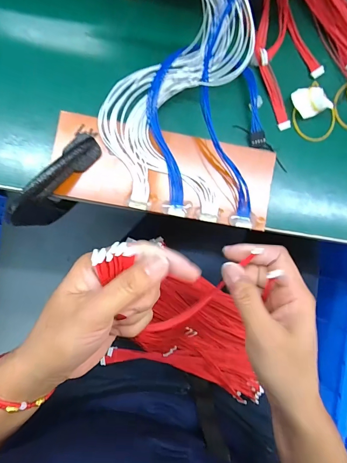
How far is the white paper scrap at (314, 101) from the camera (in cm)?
28.8
